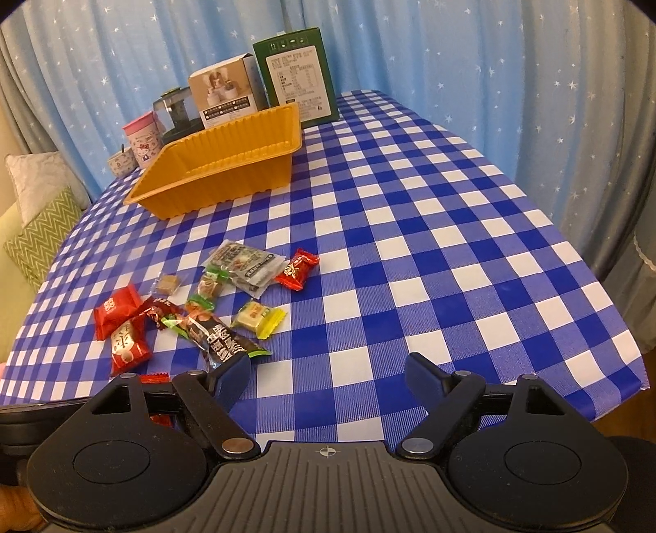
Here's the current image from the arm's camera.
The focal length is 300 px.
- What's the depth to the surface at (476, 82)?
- 0.67 m.
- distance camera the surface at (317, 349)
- 0.22 m.
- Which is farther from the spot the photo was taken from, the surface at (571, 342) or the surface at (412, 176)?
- The surface at (412, 176).
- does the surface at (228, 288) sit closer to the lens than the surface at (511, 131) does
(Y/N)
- Y.
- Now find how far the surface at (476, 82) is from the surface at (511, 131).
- 0.22 m.
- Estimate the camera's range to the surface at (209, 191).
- 0.39 m.
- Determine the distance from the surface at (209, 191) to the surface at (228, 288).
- 0.18 m.
